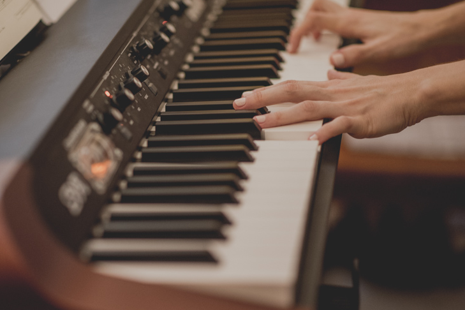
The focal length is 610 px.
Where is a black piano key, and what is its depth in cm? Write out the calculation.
Position in the image: (162, 229)
Edge pixels: (94, 229), (221, 228)
Span in pixels = √((221 - 94)² + (229 - 228)²) = 127 px
Actual span ≈ 8.5 cm
Distance from the camera = focal length × actual span / span in pixels = 610 × 8.5 / 127 = 40.8 cm
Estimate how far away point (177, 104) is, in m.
0.546
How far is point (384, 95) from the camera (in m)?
0.536
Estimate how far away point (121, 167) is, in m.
0.470
